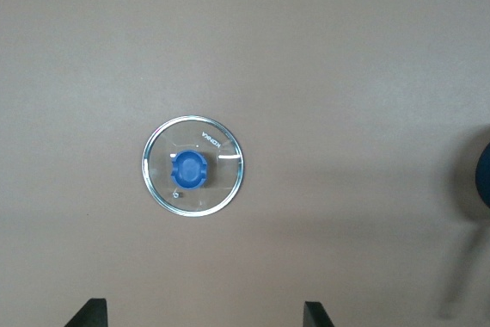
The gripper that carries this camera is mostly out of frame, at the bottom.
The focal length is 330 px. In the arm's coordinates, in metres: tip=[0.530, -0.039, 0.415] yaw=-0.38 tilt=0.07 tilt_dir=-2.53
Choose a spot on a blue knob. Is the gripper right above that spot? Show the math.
Blue knob: at (188, 174)
Spot straight below the gripper: (230, 195)
Error right in the picture ≈ -0.063 m
Error up in the picture ≈ 0.043 m
Picture right, in the arm's axes = (cos(yaw), sin(yaw)) = (cos(-0.38), sin(-0.38)) = (0.929, -0.371)
Picture up, in the arm's axes = (-sin(yaw), cos(yaw)) = (0.371, 0.929)
Move = error right × picture right + error up × picture up = -0.063 × (0.929, -0.371) + 0.043 × (0.371, 0.929) = (-0.043, 0.063) m
Target = tip + move = (0.530, -0.039) + (-0.043, 0.063) = (0.487, 0.024) m
Length of the move = √((-0.043)² + 0.063²) = 0.076 m
Lined up (within 0.02 m)? 0.076 ≥ 0.02, so no
